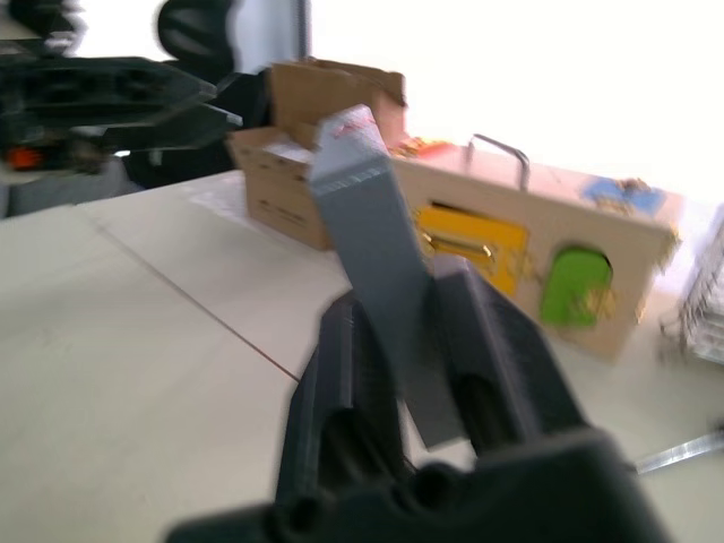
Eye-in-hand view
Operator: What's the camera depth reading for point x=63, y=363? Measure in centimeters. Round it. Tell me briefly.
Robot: Relative to the camera, point x=63, y=363 sits at a depth of 34 cm.
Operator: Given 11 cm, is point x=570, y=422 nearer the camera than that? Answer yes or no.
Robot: yes
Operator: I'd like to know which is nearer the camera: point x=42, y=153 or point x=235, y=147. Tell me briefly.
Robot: Between point x=42, y=153 and point x=235, y=147, the one more in the foreground is point x=42, y=153.
